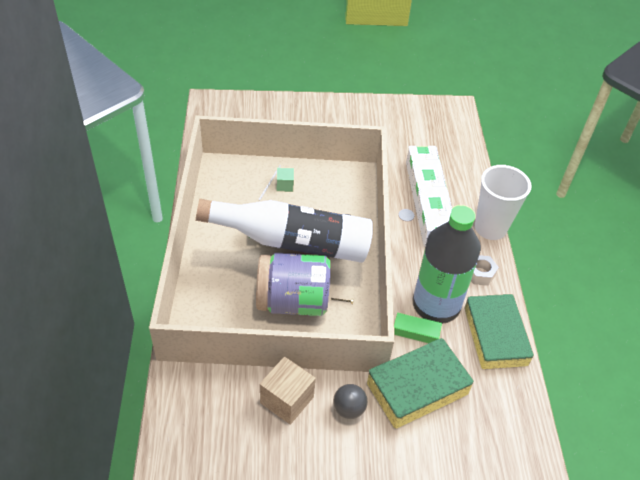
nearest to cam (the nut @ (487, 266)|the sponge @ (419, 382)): The sponge.
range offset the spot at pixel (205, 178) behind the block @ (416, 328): 18 centimeters.
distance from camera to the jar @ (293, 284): 95 centimeters.
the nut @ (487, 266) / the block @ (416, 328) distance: 16 centimeters.
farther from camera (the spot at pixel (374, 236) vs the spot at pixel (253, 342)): The spot at pixel (374, 236).
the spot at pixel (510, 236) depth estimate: 216 centimeters.
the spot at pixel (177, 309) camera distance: 101 centimeters.
